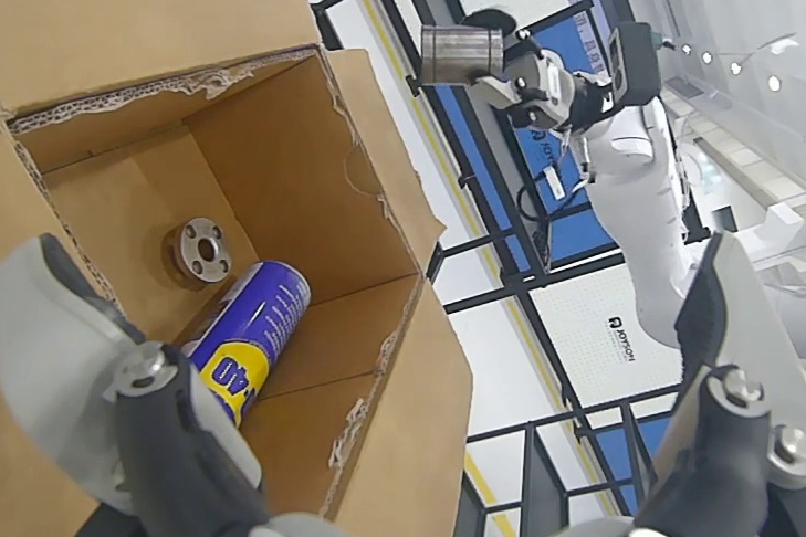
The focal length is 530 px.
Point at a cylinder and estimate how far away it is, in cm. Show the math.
Pixel: (457, 54)
Endpoints: (421, 55), (502, 55)
Size in the image = 502 - 421 = 81 px
Physical size ≈ 7.0 cm
Depth = focal length × physical size / size in the image = 530 × 7.0 / 81 = 45.8 cm
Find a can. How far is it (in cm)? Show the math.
Pixel: (255, 317)
Endpoints: (214, 313), (280, 355)
Size in the image = √((280 - 214)² + (355 - 313)²) = 78 px
Physical size ≈ 5.8 cm
Depth = focal length × physical size / size in the image = 530 × 5.8 / 78 = 39.4 cm
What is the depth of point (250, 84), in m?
0.451
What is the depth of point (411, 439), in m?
0.362
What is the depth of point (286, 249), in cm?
51.6
